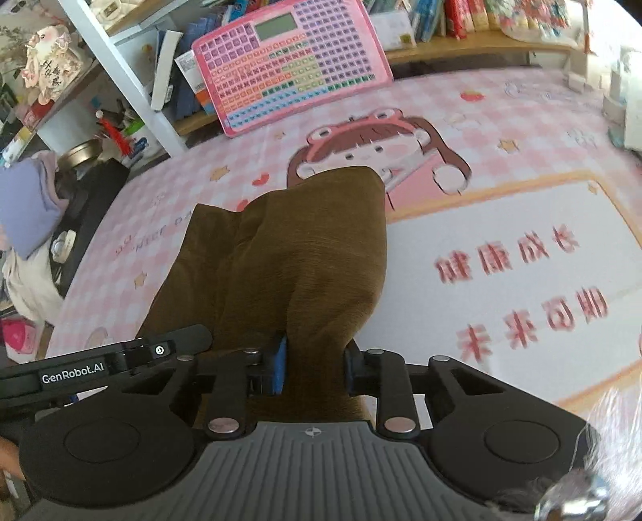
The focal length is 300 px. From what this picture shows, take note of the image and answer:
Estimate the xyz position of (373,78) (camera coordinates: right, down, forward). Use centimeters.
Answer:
(10.7, -31.9, 42.7)

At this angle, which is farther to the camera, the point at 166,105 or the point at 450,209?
the point at 166,105

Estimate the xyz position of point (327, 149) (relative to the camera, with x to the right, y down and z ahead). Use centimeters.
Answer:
(2.2, -15.3, 36.9)

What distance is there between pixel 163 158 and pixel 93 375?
0.663 metres

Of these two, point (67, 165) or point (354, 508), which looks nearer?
point (354, 508)

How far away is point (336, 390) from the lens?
0.114 metres

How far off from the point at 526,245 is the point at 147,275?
0.428 metres

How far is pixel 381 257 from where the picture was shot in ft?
0.452

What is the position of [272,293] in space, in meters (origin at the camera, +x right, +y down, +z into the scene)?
(-0.017, 0.012, 0.137)

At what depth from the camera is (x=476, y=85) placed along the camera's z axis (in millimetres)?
357

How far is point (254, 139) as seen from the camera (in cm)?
46.3

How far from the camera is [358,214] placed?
151mm

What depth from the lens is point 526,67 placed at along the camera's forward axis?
1.163 feet

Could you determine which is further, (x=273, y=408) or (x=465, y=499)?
(x=273, y=408)

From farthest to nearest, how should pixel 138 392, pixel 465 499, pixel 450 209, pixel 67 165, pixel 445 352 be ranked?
pixel 67 165
pixel 450 209
pixel 445 352
pixel 138 392
pixel 465 499

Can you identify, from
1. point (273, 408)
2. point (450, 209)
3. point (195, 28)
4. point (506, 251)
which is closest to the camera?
point (273, 408)

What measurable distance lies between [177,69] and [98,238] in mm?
380

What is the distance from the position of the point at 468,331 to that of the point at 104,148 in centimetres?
90.7

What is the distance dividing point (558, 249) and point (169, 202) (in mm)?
521

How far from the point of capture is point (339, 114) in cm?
41.6

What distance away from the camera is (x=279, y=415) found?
4.86 inches

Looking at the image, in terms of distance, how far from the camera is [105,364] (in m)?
0.108

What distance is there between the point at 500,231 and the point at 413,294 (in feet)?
0.322
